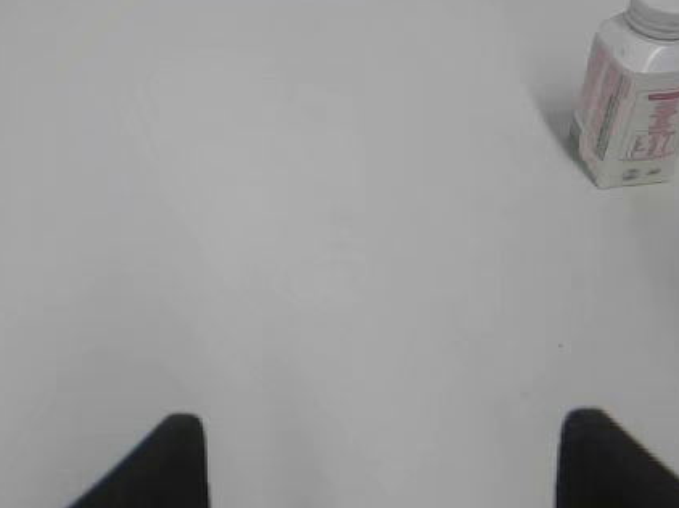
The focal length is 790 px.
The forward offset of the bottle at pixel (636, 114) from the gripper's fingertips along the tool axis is 13 inches.
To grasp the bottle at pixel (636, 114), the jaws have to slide right.
